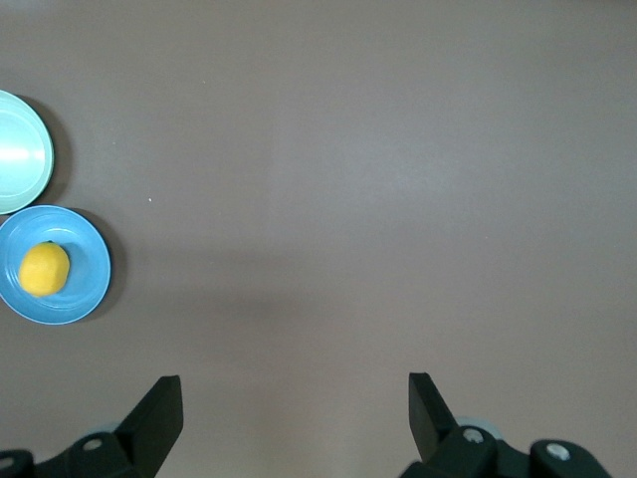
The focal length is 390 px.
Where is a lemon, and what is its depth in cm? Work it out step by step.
Location: (45, 270)
Opposite edges: (34, 295), (55, 244)
Apparent span = sqrt((55 - 34)^2 + (295 - 244)^2) = 55 px
True span: about 8.3 cm
Depth = focal length * true span / apparent span = 390 * 8.3 / 55 = 58.9 cm
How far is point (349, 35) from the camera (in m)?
0.602
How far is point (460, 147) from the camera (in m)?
0.619
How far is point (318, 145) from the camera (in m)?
0.621
